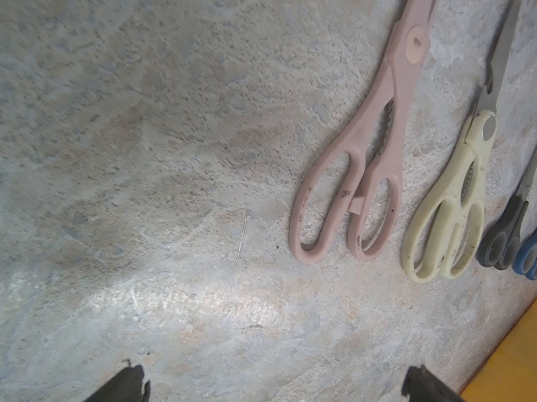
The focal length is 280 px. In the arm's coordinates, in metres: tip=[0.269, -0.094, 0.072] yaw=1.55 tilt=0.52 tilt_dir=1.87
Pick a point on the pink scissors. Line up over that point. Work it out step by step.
Pink scissors: at (392, 88)
Going straight down, the gripper lands at: (222, 289)
Gap right in the picture ≈ 0.095 m
Gap up in the picture ≈ 0.094 m
Picture right, in the arm's axes = (cos(yaw), sin(yaw)) = (cos(1.55), sin(1.55)) = (0.021, 1.000)
Picture up, in the arm's axes = (-sin(yaw), cos(yaw)) = (-1.000, 0.021)
Move = gap right × picture right + gap up × picture up = 0.095 × (0.021, 1.000) + 0.094 × (-1.000, 0.021) = (-0.092, 0.097) m
Goal = tip + move = (0.269, -0.094) + (-0.092, 0.097) = (0.177, 0.003) m
Distance to move = √((-0.092)² + 0.097²) = 0.134 m
Lined up to begin with (within 0.02 m)? 0.134 ≥ 0.02, so no
